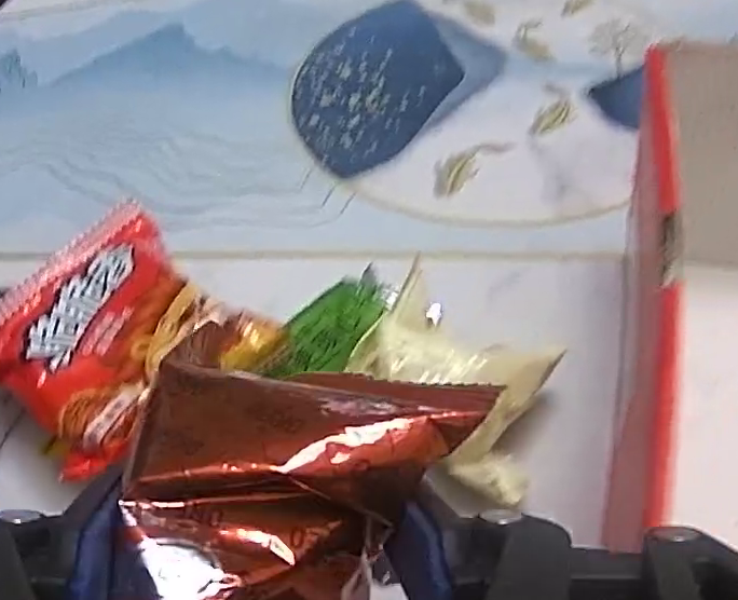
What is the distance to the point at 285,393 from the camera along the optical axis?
0.130 m

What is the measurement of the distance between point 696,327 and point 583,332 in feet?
0.162

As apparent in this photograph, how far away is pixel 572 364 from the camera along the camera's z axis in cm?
31.9

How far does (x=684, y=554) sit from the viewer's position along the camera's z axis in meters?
0.088

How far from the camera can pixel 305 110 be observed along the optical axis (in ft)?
1.489

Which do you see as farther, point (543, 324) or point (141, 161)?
point (141, 161)

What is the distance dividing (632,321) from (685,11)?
1.002 ft

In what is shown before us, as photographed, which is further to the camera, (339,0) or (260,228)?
(339,0)

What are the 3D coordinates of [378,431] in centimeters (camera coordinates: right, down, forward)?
(0.2, 2.0, 12.5)

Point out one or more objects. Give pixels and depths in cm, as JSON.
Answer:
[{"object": "crinkled brown foil bag", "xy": [279, 489], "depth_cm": 12.2}, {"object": "red box", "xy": [656, 316], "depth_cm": 20.7}]

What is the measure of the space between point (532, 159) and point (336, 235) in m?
0.110

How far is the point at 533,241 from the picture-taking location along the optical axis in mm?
366

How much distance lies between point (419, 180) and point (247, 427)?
0.292 metres

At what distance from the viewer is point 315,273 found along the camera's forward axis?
1.206 ft

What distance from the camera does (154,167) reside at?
434 millimetres

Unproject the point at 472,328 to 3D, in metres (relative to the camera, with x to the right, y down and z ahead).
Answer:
(0.043, 0.012, 0.337)

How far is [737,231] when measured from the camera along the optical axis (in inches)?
12.72

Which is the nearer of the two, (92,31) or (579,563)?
(579,563)
